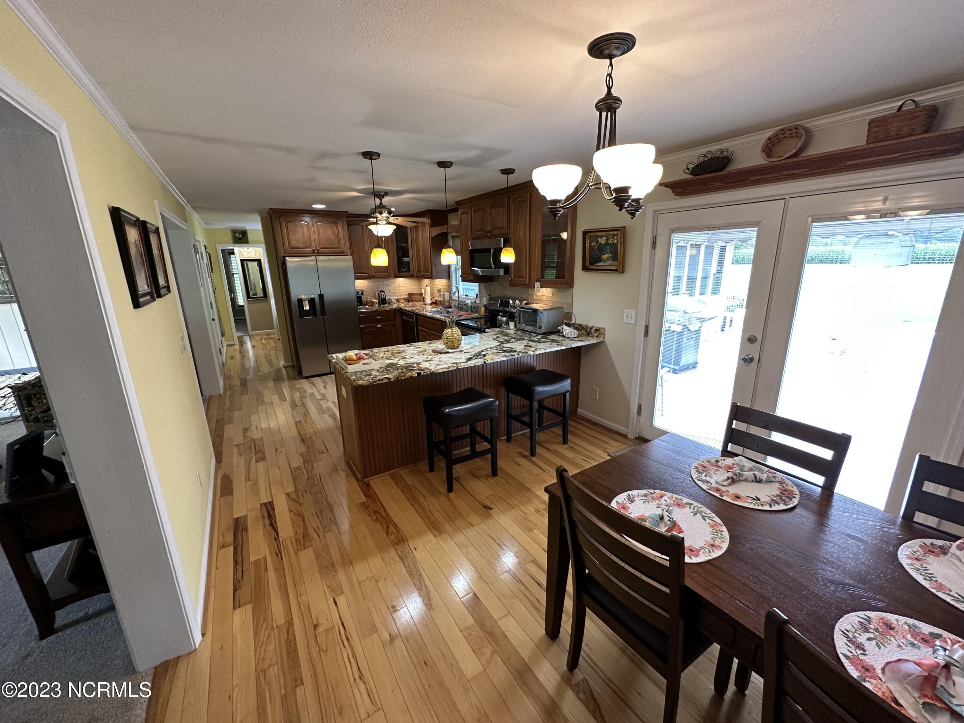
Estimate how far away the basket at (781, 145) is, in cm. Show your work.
Edges: (760, 151), (808, 135)
Real size ~ 30.3 cm
Size in pixels = sqrt((808 - 760)**2 + (151 - 135)**2) = 51 px
Focal length ~ 390 px
Distance from the camera = focal length * real size / size in pixels = 390 * 30.3 / 51 = 231.7 cm
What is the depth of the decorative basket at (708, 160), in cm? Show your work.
Edges: (683, 169), (732, 158)
Real size ~ 35.3 cm
Size in pixels = sqrt((732 - 683)**2 + (169 - 158)**2) = 50 px
Distance from the camera = focal length * real size / size in pixels = 390 * 35.3 / 50 = 275.3 cm
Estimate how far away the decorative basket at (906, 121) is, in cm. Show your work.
Edges: (867, 127), (938, 111)
Real size ~ 36.2 cm
Size in pixels = sqrt((938 - 867)**2 + (127 - 111)**2) = 73 px
Distance from the camera = focal length * real size / size in pixels = 390 * 36.2 / 73 = 193.4 cm
